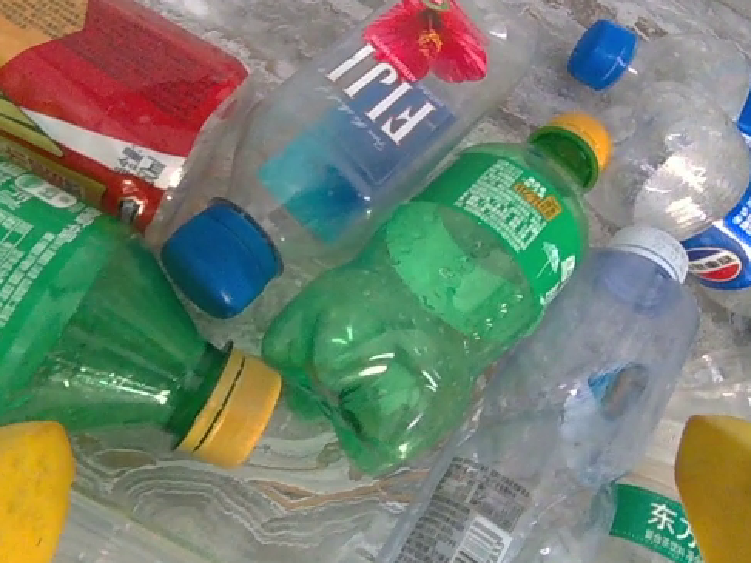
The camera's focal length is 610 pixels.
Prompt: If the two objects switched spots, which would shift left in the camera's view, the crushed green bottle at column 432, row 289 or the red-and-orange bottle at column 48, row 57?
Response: The crushed green bottle

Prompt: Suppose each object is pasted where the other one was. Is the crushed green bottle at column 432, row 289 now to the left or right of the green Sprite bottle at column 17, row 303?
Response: Left

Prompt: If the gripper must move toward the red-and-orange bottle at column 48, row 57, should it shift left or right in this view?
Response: Left

